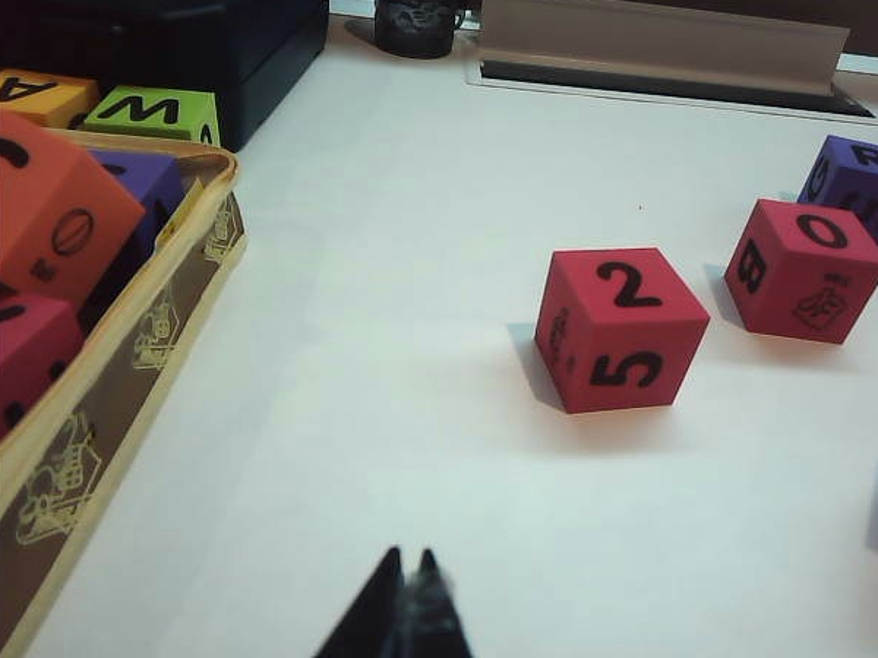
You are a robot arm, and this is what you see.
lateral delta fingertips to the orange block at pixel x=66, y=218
0.131 metres left
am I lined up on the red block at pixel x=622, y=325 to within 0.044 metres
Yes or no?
no
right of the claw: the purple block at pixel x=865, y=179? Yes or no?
yes
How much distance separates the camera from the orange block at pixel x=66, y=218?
0.229 metres
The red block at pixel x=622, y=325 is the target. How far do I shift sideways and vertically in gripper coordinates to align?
0.065 metres right, then 0.050 metres down
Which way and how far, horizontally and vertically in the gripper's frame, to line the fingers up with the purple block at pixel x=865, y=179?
0.241 metres right, then 0.046 metres down
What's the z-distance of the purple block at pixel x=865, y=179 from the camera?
0.400 metres
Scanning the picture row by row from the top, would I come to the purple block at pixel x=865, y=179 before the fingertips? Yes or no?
yes
